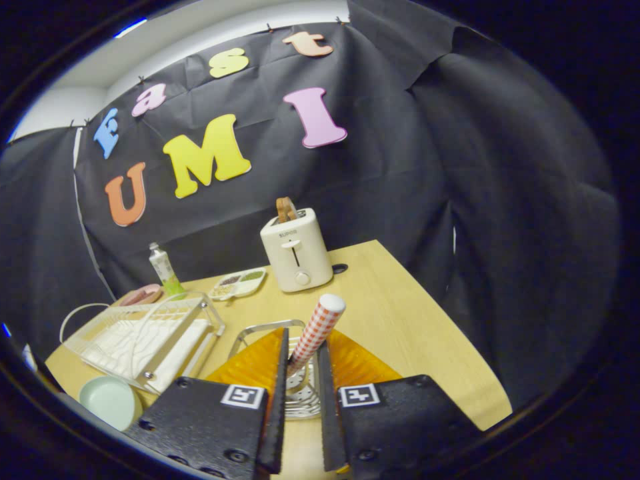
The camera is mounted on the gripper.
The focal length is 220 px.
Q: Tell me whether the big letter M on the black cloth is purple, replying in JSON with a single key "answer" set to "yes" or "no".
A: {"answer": "no"}
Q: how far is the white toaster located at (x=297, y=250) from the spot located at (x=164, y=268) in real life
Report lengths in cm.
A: 42.1
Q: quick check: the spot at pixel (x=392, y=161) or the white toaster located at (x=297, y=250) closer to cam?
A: white toaster located at (x=297, y=250)
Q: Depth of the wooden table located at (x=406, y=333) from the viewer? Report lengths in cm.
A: 23.3
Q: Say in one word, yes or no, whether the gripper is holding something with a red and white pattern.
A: Yes
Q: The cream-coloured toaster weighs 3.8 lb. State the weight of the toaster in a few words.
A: 3.8 lb
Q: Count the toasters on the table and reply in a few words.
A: One toaster
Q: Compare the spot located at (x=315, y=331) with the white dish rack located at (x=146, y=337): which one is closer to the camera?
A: spot located at (x=315, y=331)
